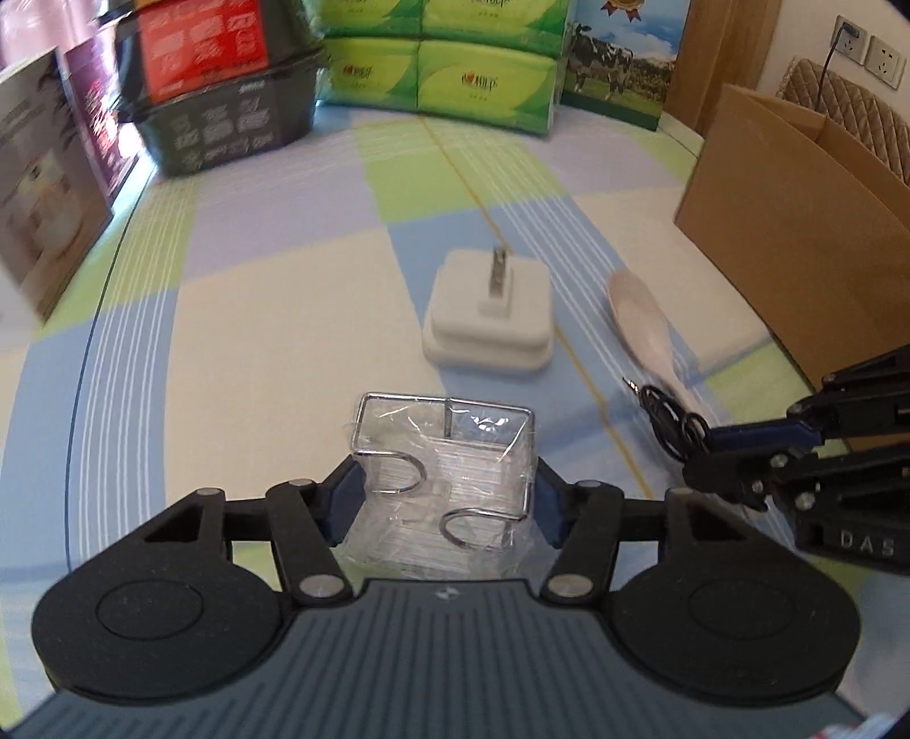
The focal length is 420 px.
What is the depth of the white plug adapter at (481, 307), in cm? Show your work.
Actual size ≈ 6.0 cm
Opposite edges: (428, 303), (553, 313)
Size in the image = √((553 - 428)² + (313 - 303)²) = 125 px
Distance from the camera = focal length · actual size / size in the image = 420 · 6.0 / 125 = 20.2 cm
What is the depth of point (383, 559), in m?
0.13
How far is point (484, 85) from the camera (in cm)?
33.4
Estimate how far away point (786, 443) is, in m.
0.12
